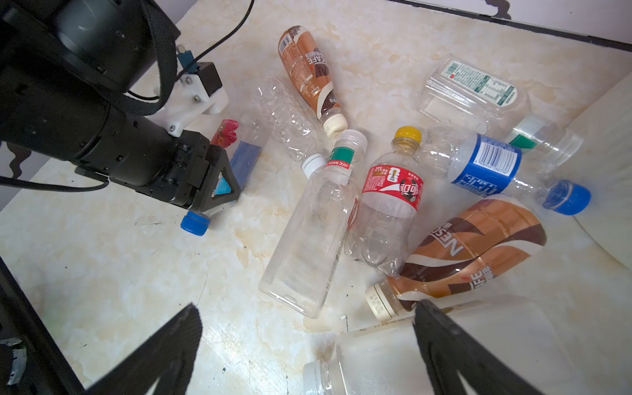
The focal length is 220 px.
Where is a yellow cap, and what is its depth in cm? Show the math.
Pixel: (409, 132)
Opposite edges: (397, 130), (422, 136)
Apparent span = sqrt((422 - 397)^2 + (136 - 130)^2) = 26 px
Physical span: about 2.9 cm
Depth = focal length * physical span / apparent span = 220 * 2.9 / 26 = 24.5 cm
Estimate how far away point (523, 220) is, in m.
0.190
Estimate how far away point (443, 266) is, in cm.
20.2
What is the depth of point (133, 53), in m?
0.139
